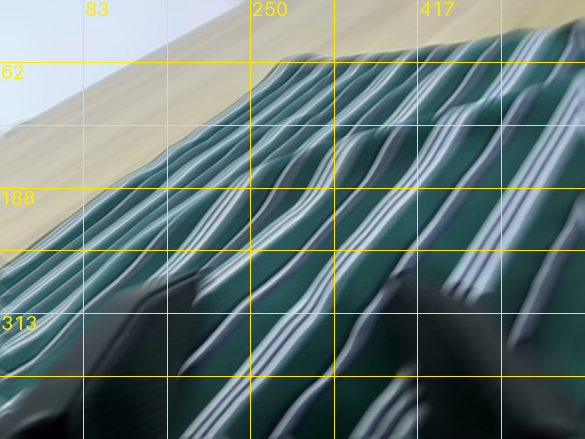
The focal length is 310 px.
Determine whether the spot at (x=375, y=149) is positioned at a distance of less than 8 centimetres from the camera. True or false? false
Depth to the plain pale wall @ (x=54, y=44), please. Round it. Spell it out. fifty-three centimetres
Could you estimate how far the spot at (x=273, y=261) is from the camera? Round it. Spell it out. twelve centimetres
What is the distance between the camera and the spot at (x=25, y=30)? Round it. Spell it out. fifty centimetres
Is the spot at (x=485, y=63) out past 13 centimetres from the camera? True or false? true
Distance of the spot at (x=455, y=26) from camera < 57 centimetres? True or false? true
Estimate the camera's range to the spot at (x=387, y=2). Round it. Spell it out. thirty-four centimetres
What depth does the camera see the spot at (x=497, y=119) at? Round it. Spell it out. thirteen centimetres
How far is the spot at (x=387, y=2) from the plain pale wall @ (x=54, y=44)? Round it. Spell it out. fifty-two centimetres
